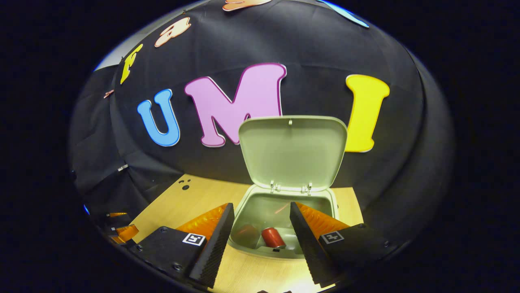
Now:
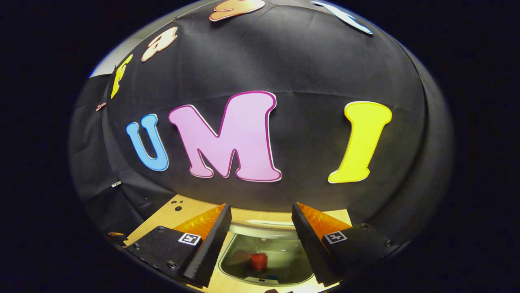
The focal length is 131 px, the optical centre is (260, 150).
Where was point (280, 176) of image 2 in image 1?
hidden
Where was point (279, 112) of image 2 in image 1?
[288, 81]
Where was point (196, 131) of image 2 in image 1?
[212, 100]
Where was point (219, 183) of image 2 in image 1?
[229, 152]
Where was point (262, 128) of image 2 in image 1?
[273, 94]
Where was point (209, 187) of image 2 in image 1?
[219, 158]
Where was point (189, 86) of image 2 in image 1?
[207, 61]
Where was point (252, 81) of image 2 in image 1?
[264, 56]
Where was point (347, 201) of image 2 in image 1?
[353, 178]
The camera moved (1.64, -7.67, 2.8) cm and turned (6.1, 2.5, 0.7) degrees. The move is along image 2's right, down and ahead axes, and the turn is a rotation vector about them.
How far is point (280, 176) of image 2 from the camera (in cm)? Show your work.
Same point in image 1: hidden, so can't triangulate
Estimated depth ≈ 38.3 cm
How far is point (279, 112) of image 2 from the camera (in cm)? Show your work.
Same point in image 1: (288, 81)
Lens distortion: too large to triangulate
Estimated depth ≈ 29.1 cm
